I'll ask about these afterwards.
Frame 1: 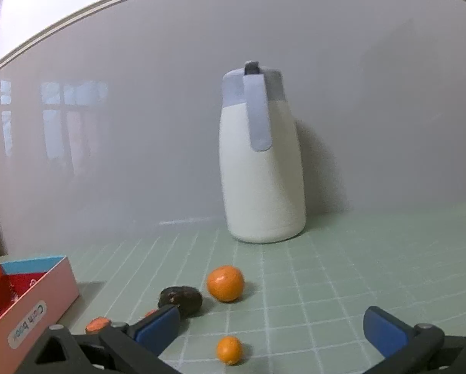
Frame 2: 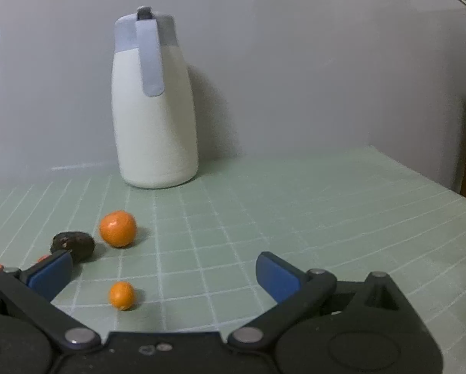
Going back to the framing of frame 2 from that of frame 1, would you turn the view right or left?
right
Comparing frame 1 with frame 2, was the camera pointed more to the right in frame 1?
no
